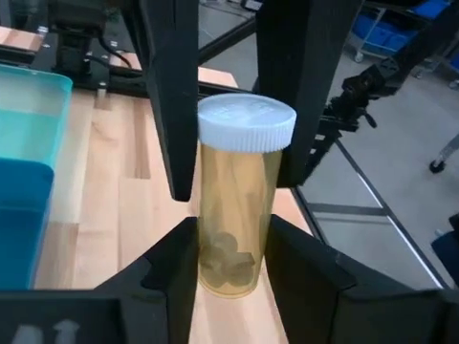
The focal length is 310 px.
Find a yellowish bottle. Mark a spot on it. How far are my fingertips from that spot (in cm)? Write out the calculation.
Where the fingertips would meet: at (229, 229), depth ≈ 11.0 cm
Yellowish bottle: at (246, 120), depth ≈ 7.5 cm
Forward = object depth − fingertip depth = 7.5 − 11.0 = -3.5 cm
Right of the fingertips ≈ 0.1 cm
Down from the fingertips ≈ -3.2 cm
Distance = √(forward² + right² + down²) = √((-3.5)² + 0.1² + (-3.2)²) = 4.7 cm
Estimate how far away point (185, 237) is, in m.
0.085
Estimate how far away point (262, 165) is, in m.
0.079
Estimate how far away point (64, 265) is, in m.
0.317
